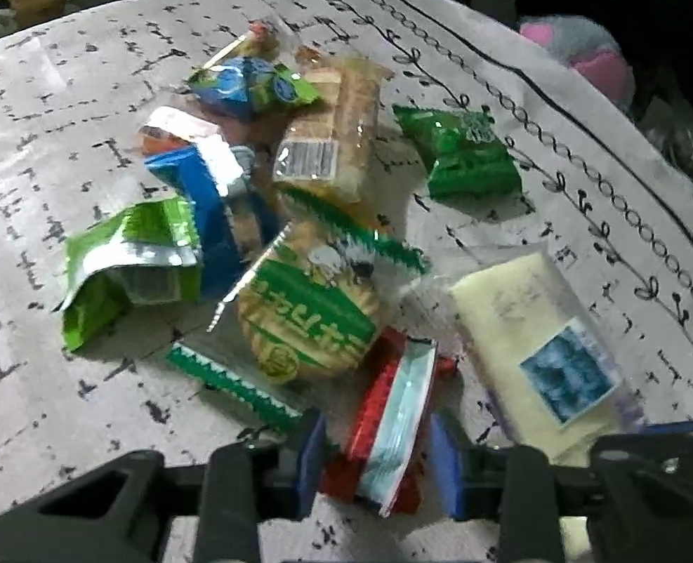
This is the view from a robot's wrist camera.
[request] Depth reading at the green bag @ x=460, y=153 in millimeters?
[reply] About 237 mm from the camera.
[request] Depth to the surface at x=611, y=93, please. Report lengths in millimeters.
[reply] About 307 mm.
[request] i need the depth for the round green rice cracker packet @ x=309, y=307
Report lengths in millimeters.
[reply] I'd say 172 mm.
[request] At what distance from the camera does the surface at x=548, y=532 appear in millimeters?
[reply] I'd estimate 66 mm.
